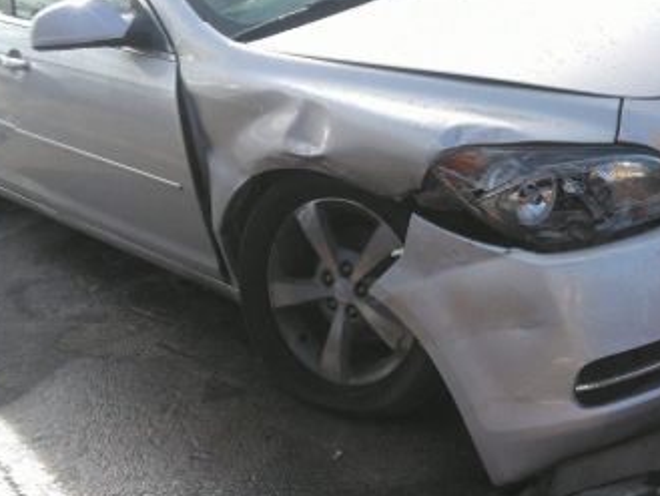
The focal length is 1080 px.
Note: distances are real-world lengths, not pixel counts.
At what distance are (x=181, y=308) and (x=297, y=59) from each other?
60.6 inches

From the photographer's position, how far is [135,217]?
3701mm

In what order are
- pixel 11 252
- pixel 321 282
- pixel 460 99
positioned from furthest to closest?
1. pixel 11 252
2. pixel 321 282
3. pixel 460 99

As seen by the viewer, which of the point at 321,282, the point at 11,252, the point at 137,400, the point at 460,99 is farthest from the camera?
the point at 11,252

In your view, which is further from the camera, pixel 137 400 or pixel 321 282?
pixel 137 400

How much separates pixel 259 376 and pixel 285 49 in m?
1.15

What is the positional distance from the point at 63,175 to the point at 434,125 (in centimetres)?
198

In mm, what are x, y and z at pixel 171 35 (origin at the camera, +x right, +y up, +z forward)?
(-457, 616, 3157)

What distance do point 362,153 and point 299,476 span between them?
3.13 ft

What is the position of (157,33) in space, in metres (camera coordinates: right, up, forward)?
(-0.50, 0.63, 3.20)

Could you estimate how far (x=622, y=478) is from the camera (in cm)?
250

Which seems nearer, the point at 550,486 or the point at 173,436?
the point at 550,486

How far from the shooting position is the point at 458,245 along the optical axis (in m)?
2.41

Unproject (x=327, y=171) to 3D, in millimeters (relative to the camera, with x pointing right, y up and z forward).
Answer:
(-4, 191, 2717)

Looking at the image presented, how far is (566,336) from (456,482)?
2.33ft

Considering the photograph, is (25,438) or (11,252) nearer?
(25,438)

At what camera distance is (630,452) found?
8.19ft

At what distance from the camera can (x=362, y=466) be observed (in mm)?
2985

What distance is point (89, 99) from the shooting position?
11.7 feet

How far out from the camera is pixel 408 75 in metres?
2.61

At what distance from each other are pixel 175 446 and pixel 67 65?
1.31 m

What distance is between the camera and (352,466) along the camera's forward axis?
3.00 metres

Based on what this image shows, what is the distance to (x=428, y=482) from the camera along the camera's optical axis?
2.86 metres
